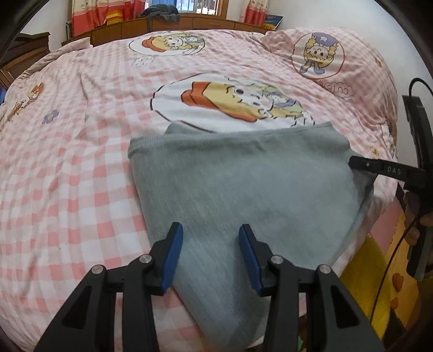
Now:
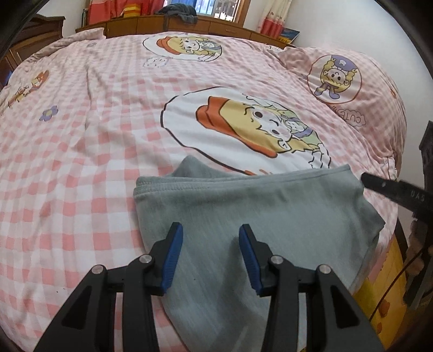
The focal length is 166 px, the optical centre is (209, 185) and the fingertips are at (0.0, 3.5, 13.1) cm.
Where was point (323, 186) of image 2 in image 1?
[304, 141]
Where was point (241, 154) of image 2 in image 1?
[223, 121]
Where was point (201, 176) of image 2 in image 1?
[183, 135]
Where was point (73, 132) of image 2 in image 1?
[74, 125]
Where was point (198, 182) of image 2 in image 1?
[181, 135]
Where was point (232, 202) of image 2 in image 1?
[212, 149]
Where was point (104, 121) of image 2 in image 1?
[101, 113]
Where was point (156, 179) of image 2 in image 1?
[145, 137]
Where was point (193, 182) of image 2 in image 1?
[176, 135]
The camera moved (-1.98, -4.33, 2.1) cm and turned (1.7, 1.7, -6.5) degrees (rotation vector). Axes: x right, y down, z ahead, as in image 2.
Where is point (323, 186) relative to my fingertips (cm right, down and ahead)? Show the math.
Same point in image 1: (304, 141)
Lens distortion: too large to triangulate
Depth by eye ≈ 18.9 cm
Right of the camera ≈ 15.6 cm
Down from the camera ≈ 0.2 cm
Offset = (right, down, depth) − fingertips = (15.6, 0.2, 18.9) − (0.0, 3.5, 13.1) = (15.6, -3.3, 5.8) cm
Between the fingers? no
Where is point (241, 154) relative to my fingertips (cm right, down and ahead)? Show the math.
Same point in image 1: (223, 121)
Lens distortion: too large to triangulate
Depth by eye ≈ 21.2 cm
Right of the camera ≈ 4.2 cm
Down from the camera ≈ -4.1 cm
Offset = (right, down, depth) − fingertips = (4.2, -4.1, 21.2) − (0.0, 3.5, 13.1) = (4.2, -7.6, 8.1) cm
Between the fingers? no
